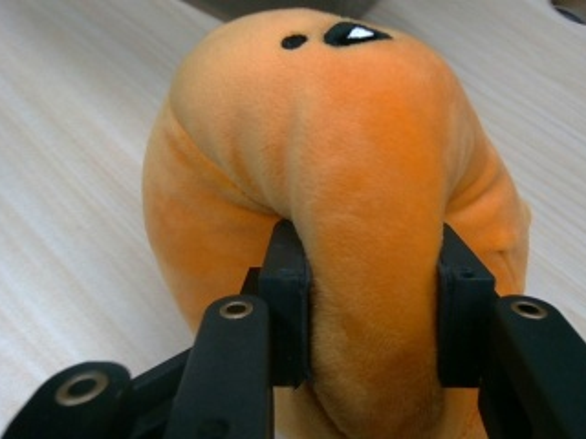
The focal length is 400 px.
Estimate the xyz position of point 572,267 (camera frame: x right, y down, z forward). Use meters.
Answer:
(0.149, 0.026, 0.200)

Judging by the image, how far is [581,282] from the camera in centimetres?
19.6

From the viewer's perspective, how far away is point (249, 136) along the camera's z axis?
0.09 meters

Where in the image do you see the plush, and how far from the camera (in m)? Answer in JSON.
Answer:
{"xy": [367, 183], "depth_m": 0.075}

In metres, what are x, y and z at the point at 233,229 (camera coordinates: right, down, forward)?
(-0.015, 0.003, 0.102)

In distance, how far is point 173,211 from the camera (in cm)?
11.0

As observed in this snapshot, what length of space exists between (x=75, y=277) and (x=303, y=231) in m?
0.15

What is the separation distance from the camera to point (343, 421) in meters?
0.07

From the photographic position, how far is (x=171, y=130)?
10.1 cm

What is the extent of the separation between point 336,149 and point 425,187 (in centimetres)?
1.9

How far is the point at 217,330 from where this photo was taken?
0.215 feet

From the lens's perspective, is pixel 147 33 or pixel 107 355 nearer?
pixel 107 355

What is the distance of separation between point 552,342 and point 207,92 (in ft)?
0.27

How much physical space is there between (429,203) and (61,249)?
6.89 inches

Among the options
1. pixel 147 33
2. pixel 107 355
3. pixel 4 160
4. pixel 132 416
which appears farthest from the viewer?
pixel 147 33

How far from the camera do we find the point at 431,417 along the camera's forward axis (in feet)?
0.25

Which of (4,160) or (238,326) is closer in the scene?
(238,326)

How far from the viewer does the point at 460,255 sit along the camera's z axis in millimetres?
79
